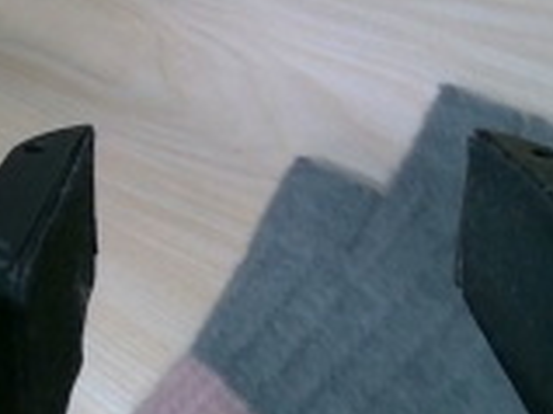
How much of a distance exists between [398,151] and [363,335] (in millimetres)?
56

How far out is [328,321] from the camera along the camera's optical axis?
204 millimetres

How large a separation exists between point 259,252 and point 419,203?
0.046 metres

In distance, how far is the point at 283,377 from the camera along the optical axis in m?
0.201

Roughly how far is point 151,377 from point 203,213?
52 millimetres

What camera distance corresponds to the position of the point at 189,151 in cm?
24.9

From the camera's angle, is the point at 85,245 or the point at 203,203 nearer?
the point at 85,245

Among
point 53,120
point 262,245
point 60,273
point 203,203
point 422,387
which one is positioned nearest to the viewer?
point 60,273

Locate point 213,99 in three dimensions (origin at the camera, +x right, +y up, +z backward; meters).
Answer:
(-0.021, 0.036, -0.251)

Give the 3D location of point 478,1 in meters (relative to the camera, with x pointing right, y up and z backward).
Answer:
(0.061, 0.062, -0.230)

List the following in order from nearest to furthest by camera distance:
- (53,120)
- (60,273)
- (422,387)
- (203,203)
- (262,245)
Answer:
(60,273) → (422,387) → (262,245) → (203,203) → (53,120)

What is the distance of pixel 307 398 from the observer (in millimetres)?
198

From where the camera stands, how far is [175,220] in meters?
0.242

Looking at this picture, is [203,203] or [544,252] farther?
[203,203]

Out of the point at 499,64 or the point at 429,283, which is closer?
the point at 429,283

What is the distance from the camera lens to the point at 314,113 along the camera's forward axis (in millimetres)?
237

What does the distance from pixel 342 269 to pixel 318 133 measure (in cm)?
4.7

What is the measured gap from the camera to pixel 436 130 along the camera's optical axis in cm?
21.4

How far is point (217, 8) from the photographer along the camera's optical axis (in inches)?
10.30

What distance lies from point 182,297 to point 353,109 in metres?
0.078

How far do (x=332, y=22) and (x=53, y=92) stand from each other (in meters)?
0.108

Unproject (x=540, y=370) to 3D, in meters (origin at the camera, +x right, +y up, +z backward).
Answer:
(0.028, -0.017, -0.086)

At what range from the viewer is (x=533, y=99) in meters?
0.216
